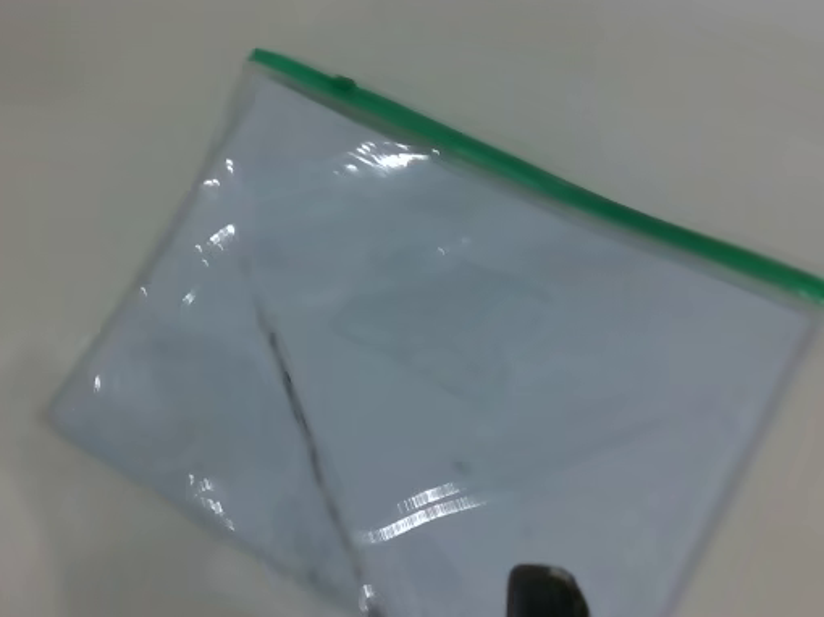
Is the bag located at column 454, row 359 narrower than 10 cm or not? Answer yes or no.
No.
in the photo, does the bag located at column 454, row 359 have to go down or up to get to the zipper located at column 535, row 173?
up
